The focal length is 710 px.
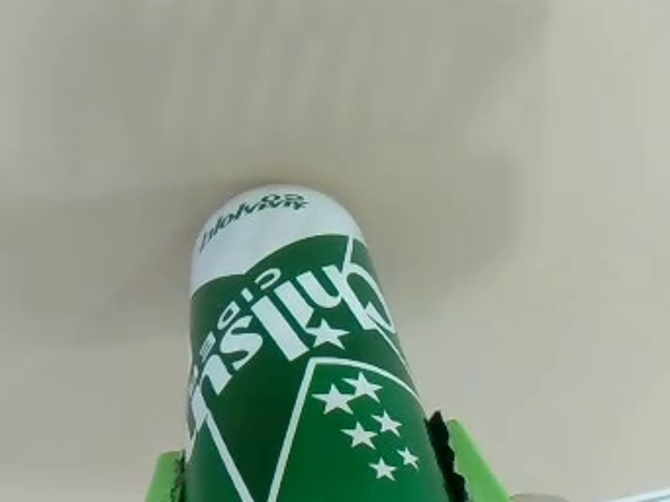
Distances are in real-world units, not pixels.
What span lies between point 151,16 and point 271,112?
43mm

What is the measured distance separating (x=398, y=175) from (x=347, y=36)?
0.149 ft

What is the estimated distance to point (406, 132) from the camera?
20.4 cm

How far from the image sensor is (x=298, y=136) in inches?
7.91

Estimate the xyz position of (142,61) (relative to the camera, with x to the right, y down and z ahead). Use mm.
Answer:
(-52, -52, 184)

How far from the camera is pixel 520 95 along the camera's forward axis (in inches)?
7.99

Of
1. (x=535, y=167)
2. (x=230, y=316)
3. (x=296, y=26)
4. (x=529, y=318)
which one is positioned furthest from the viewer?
(x=529, y=318)

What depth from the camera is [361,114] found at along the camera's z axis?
0.20 meters

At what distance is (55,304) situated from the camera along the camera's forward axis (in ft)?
0.71

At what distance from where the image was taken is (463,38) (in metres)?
0.19

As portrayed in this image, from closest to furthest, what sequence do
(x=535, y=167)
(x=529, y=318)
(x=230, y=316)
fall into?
(x=230, y=316) → (x=535, y=167) → (x=529, y=318)

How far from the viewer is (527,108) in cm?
20.5

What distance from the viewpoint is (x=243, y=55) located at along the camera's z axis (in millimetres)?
187

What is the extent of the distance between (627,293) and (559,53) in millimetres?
96

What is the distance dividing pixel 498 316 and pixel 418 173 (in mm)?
64

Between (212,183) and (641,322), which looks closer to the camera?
(212,183)

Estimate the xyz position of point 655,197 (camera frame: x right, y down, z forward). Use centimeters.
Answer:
(11.0, -2.0, 22.6)

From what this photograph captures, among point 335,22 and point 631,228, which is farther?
point 631,228

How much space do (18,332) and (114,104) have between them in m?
0.09

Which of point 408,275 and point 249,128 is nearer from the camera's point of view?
point 249,128

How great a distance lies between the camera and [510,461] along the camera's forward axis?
0.28 meters

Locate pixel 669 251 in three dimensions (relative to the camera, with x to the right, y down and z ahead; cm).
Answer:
(12.1, -0.2, 23.8)

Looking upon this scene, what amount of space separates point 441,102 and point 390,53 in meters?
0.02
